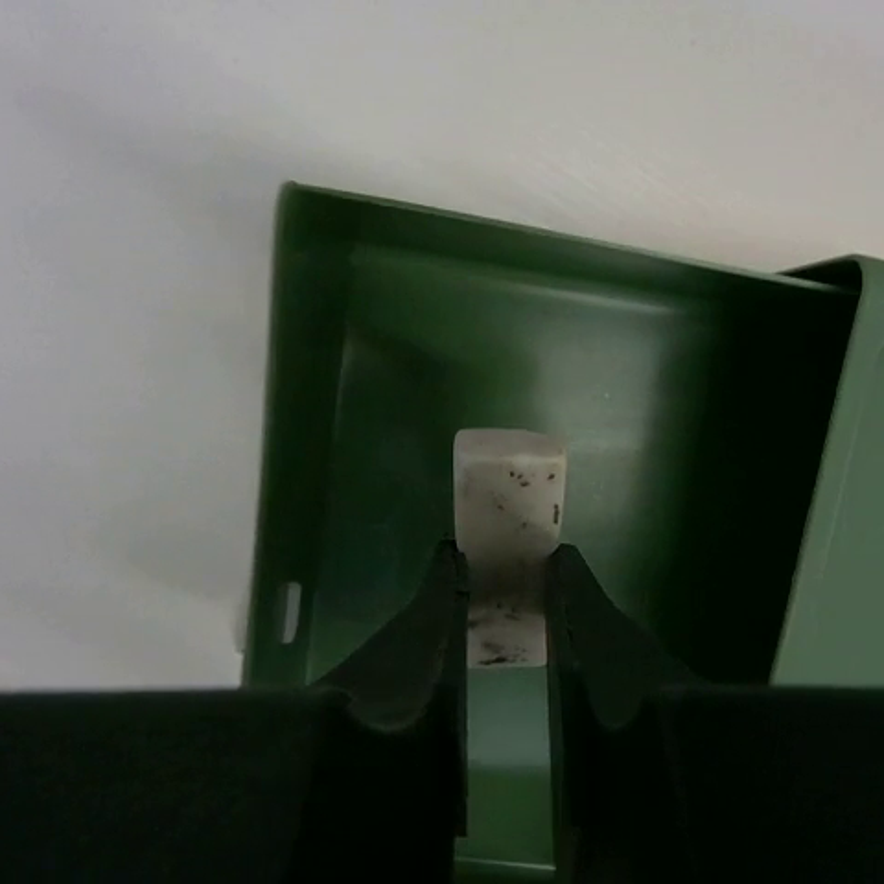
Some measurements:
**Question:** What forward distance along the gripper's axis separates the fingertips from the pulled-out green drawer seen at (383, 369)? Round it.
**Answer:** Approx. 6 cm.

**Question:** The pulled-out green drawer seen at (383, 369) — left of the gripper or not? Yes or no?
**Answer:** yes

